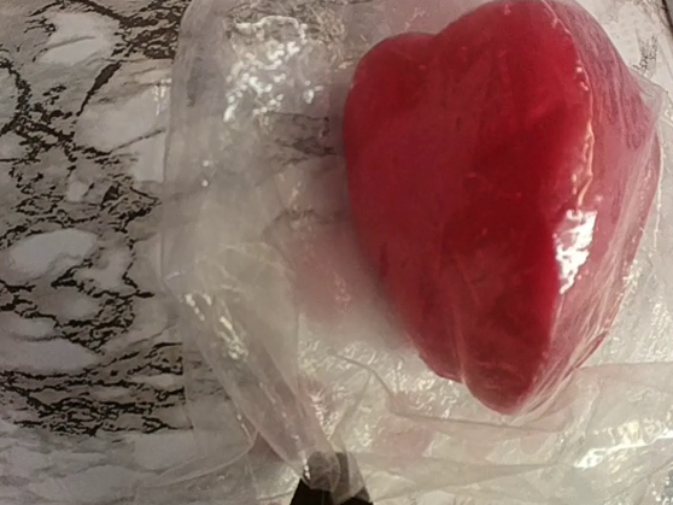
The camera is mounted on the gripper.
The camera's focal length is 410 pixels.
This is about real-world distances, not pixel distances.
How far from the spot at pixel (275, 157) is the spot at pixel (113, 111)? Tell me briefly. approx 41 millimetres
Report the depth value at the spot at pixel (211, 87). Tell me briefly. 90 millimetres, roughly.
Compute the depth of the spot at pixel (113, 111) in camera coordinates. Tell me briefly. Close to 79 millimetres.
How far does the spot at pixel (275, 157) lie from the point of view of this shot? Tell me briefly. 97 millimetres.
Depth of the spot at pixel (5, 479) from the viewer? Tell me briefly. Its depth is about 66 millimetres.
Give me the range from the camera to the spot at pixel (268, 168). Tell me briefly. Estimated at 97 millimetres.
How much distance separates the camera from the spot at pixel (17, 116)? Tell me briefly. Around 68 millimetres.
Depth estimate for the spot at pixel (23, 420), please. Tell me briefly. Looks like 70 millimetres.
